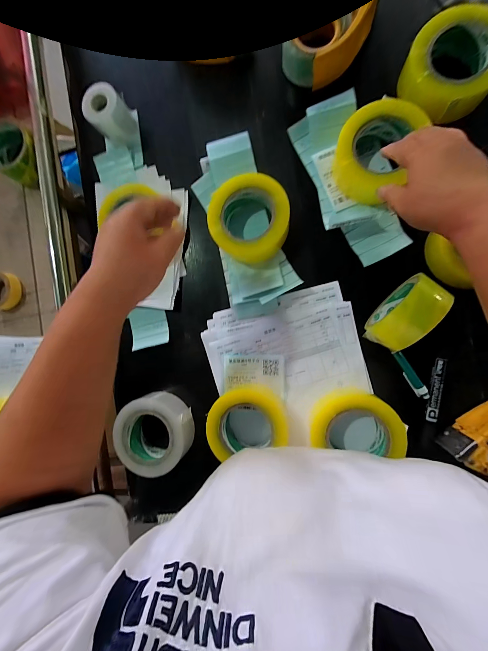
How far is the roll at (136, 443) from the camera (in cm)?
46.2
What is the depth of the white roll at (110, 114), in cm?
48.1
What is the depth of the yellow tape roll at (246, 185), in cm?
42.5
